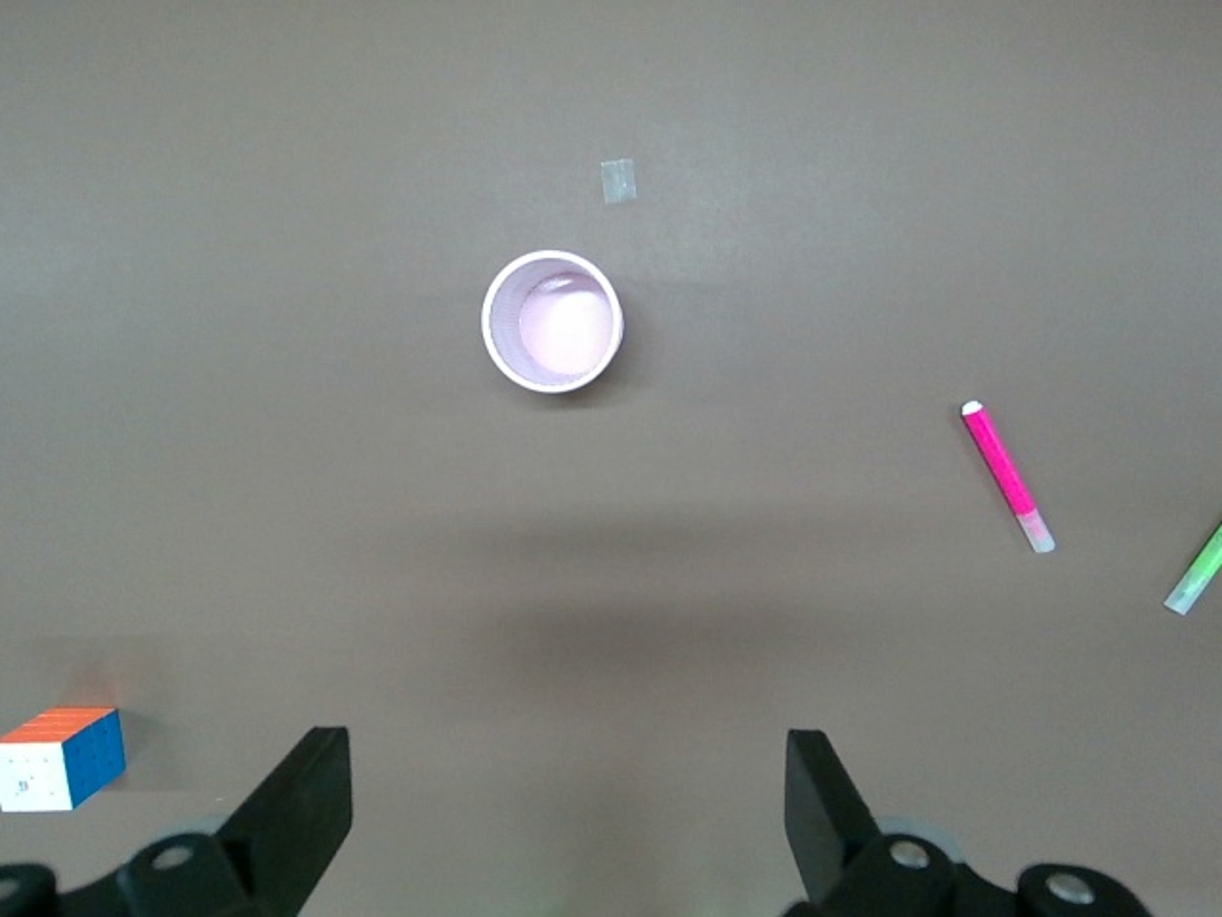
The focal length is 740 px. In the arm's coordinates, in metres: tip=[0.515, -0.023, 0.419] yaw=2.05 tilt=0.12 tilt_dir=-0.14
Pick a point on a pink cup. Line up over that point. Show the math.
Pink cup: at (550, 321)
Going straight down, the gripper lands at: (640, 445)
Gap right in the image ≈ -0.066 m
Gap up in the image ≈ 0.098 m
Image right, in the arm's axes = (cos(yaw), sin(yaw)) = (cos(2.05), sin(2.05)) = (-0.461, 0.887)
Image up, in the arm's axes = (-sin(yaw), cos(yaw)) = (-0.887, -0.461)
Move = gap right * image right + gap up * image up = -0.066 * (-0.461, 0.887) + 0.098 * (-0.887, -0.461) = (-0.057, -0.104) m
Target = tip + move = (0.515, -0.023) + (-0.057, -0.104) = (0.458, -0.127) m
Distance to move = sqrt((-0.057)^2 + (-0.104)^2) = 0.119 m
Already lined up (within 0.02 m)? 0.119 >= 0.02, so no
